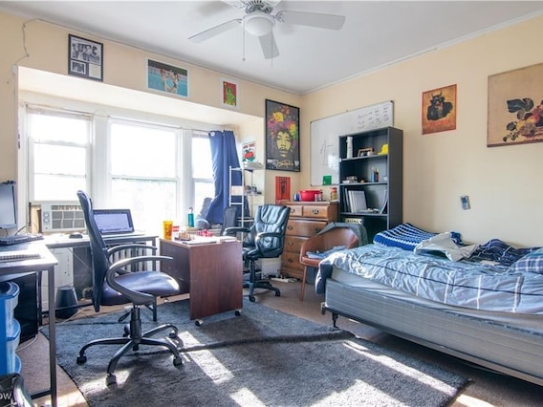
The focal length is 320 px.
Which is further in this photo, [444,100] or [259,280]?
[259,280]

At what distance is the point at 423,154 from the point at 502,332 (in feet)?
6.97

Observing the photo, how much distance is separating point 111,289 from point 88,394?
56 cm

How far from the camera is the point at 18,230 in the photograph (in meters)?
2.80

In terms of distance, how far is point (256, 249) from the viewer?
135 inches

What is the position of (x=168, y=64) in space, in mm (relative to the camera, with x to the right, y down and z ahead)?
(-1123, -1518, 3441)

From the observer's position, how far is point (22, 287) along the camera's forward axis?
240 cm

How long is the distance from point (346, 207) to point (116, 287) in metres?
2.70

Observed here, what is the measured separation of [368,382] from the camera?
183 centimetres

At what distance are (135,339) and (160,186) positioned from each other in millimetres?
2391

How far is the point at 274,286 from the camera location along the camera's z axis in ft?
12.9

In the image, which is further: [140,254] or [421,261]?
[140,254]

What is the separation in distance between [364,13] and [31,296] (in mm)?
3511

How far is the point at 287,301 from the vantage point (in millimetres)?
3309

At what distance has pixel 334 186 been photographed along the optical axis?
4277 mm

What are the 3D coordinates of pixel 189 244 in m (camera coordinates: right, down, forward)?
(-0.69, 0.34, 2.68)

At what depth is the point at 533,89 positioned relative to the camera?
8.81ft

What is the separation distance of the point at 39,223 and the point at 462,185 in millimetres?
4157

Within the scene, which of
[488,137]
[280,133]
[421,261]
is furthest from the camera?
[280,133]

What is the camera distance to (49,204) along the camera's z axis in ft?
10.3

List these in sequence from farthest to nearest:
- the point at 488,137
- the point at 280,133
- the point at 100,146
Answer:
1. the point at 280,133
2. the point at 100,146
3. the point at 488,137

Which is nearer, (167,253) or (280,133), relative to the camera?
(167,253)

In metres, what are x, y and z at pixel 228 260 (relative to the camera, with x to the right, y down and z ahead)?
(-0.39, 0.51, 2.86)
